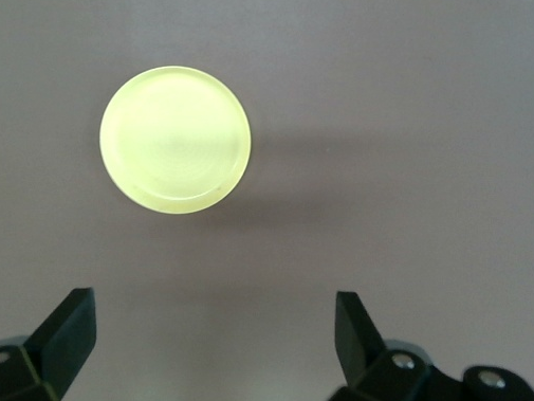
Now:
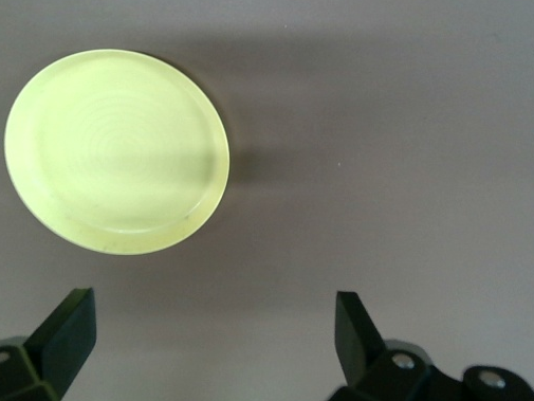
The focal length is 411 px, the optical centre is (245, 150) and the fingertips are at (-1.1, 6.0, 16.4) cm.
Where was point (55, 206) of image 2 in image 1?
[127, 177]
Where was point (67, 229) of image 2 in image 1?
[134, 194]
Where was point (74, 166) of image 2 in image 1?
[143, 149]
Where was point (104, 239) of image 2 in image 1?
[158, 203]
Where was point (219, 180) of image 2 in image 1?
[241, 162]
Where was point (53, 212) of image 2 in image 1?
[126, 181]
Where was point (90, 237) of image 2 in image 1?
[149, 201]
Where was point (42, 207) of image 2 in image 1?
[119, 177]
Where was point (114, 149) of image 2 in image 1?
[171, 138]
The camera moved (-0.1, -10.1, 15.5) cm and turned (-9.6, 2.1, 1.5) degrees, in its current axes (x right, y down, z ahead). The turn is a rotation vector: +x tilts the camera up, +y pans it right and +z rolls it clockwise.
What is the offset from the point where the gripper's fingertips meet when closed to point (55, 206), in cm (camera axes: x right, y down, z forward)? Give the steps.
Match in image 1: (127, 177)
Lens distortion: small
Corrected for the turn = (127, 177) rotated by (9.6, -2.1, -1.5) degrees = (110, 111)
Shift in y = 111 - 206 = -95 px
Pixels from centre = 111 - 150 = -39 px
Depth = (focal length * move down - pixels from centre * move ahead) / shift = (411 * (-10.1) - (-39) * 15.5) / (-95) = (-4151.1 - (-604.5)) / (-95) = -3546.6 / (-95) = 37.3 cm
Right of the camera ≈ -17.5 cm
Down from the camera ≈ 5.1 cm
Offset = (right, down, depth) - fingertips = (-17.5, 5.1, 37.3) - (-1.1, 6.0, 16.4) = (-16.4, -0.9, 20.9) cm
Between the fingers? no
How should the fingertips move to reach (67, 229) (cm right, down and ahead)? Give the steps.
Match in image 1: (134, 194)
Lens distortion: small
Corrected for the turn = (134, 194) rotated by (9.6, -2.1, -1.5) degrees = (118, 128)
Shift in y = 128 - 229 = -101 px
Pixels from centre = 128 - 150 = -22 px
Depth = (focal length * move down - pixels from centre * move ahead) / shift = (411 * (-10.1) - (-22) * 15.5) / (-101) = (-4151.1 - (-341)) / (-101) = -3810.1 / (-101) = 37.7 cm
Right of the camera ≈ -16.5 cm
Down from the camera ≈ 7.2 cm
Offset = (right, down, depth) - fingertips = (-16.5, 7.2, 37.7) - (-1.1, 6.0, 16.4) = (-15.4, 1.2, 21.3) cm
Between the fingers? no
